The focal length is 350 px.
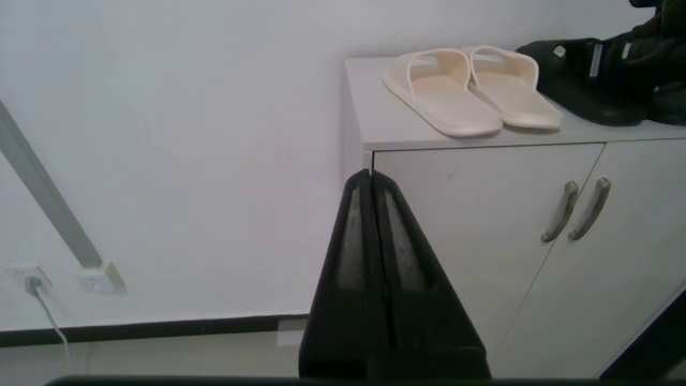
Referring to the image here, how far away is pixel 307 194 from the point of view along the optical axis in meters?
0.61

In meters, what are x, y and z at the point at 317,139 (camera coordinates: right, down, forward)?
(-0.037, -0.092, 0.556)

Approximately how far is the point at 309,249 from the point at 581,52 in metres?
0.52

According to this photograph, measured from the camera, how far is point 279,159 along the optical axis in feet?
1.87

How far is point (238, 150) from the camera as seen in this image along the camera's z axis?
55.5cm

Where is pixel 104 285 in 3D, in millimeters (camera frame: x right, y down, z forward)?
(-465, 174, 679)

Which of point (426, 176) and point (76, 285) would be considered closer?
point (426, 176)

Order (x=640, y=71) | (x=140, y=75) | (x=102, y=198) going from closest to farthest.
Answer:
(x=640, y=71)
(x=140, y=75)
(x=102, y=198)

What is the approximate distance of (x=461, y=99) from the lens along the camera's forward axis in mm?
335

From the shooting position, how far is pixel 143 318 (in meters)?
0.77

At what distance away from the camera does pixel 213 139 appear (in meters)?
0.54

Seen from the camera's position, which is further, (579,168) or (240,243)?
(240,243)

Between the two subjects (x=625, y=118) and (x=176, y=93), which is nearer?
(x=625, y=118)

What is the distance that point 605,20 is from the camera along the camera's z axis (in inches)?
19.86

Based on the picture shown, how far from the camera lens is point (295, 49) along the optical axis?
1.569ft

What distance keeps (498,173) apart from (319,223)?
1.262 ft

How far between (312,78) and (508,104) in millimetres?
280

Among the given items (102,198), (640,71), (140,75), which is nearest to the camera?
(640,71)

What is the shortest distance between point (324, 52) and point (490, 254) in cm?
34.3

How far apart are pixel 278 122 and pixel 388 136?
0.28m

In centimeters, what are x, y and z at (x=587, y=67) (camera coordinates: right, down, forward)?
(25.6, -13.5, 35.6)

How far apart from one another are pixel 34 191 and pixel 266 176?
0.36m

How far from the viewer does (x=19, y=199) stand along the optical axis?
22.49 inches
